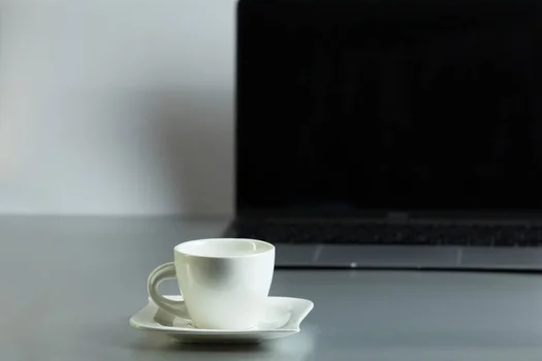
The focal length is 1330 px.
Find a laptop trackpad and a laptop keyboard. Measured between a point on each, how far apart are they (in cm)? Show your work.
Laptop trackpad: pixel (388, 256), depth ≈ 114.6 cm
Laptop keyboard: pixel (409, 233), depth ≈ 124.9 cm
Gap across the image ≈ 2.9 cm
Depth gap = 124.9 − 114.6 = 10.3 cm
Distance = √(gap across the image² + depth gap²) = √(2.9² + 10.3²) = 10.7 cm
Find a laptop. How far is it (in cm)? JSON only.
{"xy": [403, 131], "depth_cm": 133.5}
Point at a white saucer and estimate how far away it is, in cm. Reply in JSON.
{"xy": [265, 330], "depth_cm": 84.8}
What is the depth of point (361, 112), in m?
1.34
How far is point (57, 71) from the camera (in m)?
1.44
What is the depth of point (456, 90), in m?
1.33
